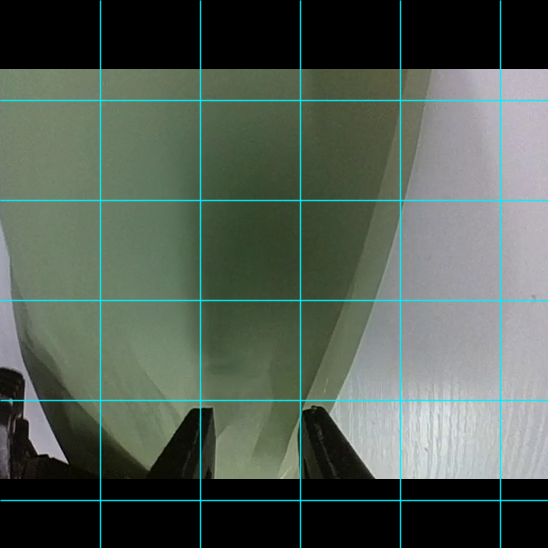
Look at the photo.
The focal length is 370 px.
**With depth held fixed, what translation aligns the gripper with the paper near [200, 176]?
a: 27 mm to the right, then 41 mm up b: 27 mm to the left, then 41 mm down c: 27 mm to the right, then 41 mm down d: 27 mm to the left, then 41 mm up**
d: 27 mm to the left, then 41 mm up

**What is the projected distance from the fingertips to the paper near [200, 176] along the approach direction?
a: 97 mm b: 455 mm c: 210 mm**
a: 97 mm

